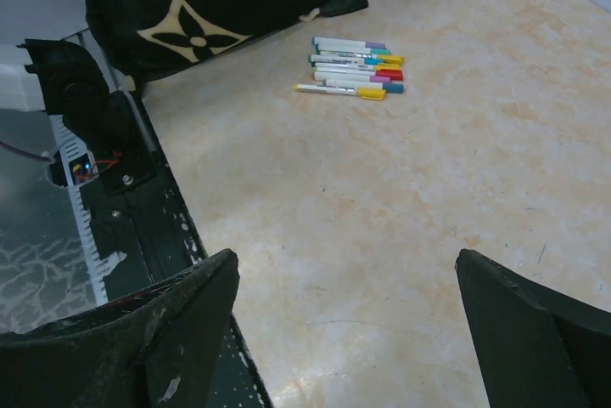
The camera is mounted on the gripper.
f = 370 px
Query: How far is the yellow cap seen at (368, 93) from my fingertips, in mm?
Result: 431 mm
